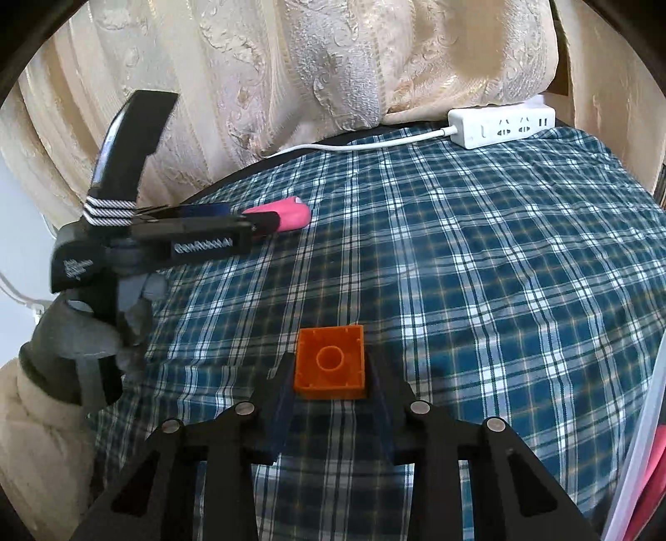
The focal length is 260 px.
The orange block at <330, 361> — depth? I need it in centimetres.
11.3 centimetres
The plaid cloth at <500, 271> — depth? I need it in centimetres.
13.4 centimetres
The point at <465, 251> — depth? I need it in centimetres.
15.2 centimetres
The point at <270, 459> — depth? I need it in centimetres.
6.1 centimetres
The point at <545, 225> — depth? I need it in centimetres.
13.8 centimetres
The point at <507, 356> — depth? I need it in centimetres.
10.5 centimetres
